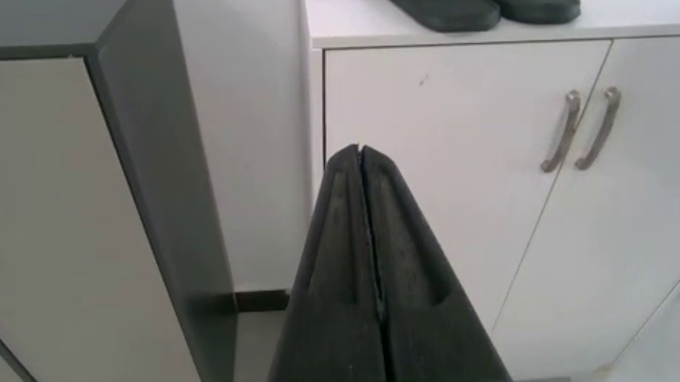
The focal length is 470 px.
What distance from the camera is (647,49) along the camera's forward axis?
0.384 meters

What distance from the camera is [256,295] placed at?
1.055 meters

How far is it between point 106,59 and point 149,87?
0.368ft

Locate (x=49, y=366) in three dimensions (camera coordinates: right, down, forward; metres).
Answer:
(-0.417, 0.253, 0.656)

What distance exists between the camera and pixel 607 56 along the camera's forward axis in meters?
0.386

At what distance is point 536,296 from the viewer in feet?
2.084

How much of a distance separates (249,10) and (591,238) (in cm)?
51.2

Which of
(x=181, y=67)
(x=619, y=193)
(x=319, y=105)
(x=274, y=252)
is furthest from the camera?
(x=274, y=252)

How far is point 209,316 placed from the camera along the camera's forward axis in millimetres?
760

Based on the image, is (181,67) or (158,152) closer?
(158,152)

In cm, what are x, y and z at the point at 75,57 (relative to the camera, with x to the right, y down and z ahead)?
(-20.8, -10.4, 35.6)

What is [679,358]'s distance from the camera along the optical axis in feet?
3.359

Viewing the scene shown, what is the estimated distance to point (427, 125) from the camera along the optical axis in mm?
416

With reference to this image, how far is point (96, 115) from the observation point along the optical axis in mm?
389

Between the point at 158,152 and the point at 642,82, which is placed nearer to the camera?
the point at 642,82

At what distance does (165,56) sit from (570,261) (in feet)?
1.809

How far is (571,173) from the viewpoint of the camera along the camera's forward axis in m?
0.477

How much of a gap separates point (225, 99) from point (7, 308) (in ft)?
1.293

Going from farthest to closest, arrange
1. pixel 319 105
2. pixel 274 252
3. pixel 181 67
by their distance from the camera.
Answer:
pixel 274 252 → pixel 181 67 → pixel 319 105

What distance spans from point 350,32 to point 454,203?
21.9cm

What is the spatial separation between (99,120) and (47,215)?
13.8 cm

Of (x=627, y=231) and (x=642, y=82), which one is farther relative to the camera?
(x=627, y=231)

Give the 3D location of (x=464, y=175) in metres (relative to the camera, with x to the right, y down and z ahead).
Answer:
(0.122, -0.016, 0.464)
